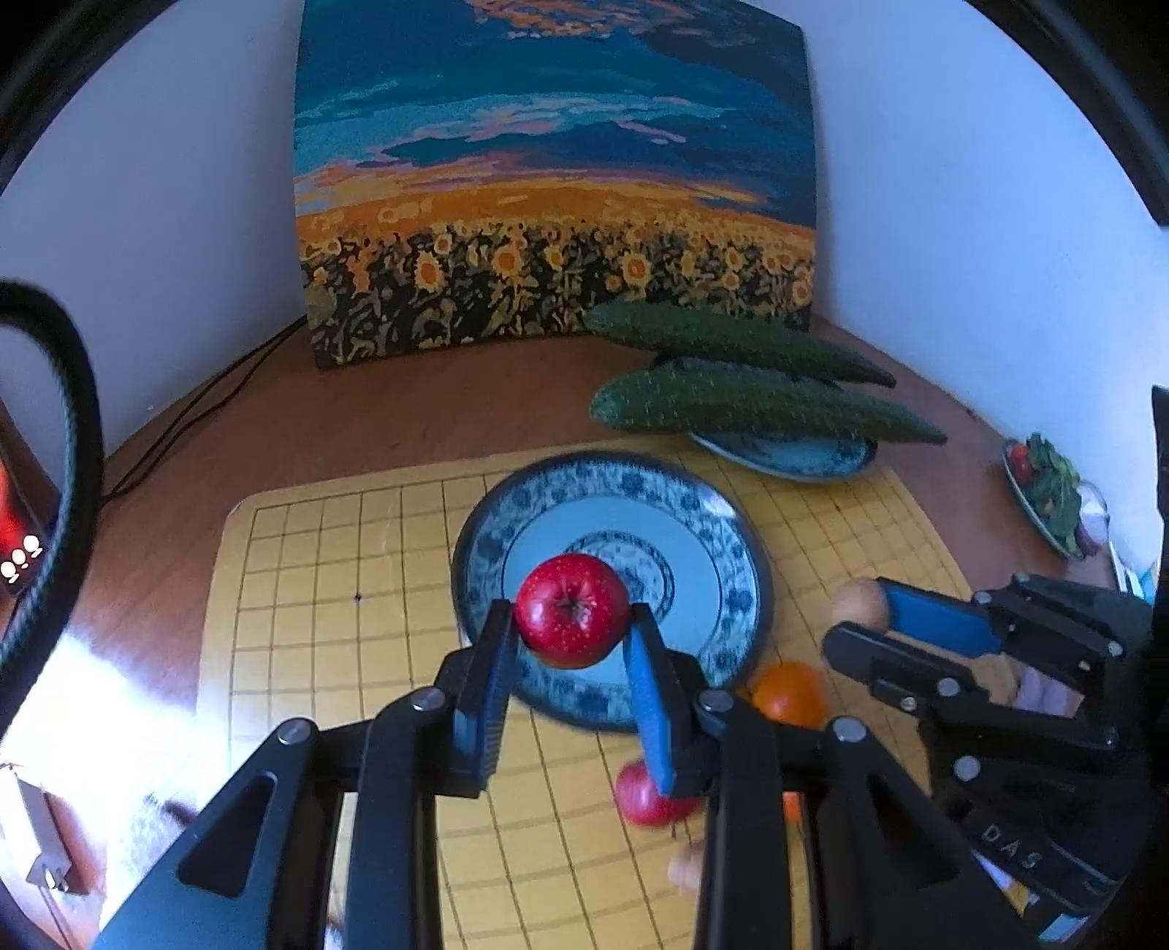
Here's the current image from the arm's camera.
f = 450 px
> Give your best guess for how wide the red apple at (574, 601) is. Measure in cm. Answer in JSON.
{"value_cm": 2.8}
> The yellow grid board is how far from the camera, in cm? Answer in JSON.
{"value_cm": 12.5}
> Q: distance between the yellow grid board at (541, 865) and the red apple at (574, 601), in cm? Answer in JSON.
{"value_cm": 11.4}
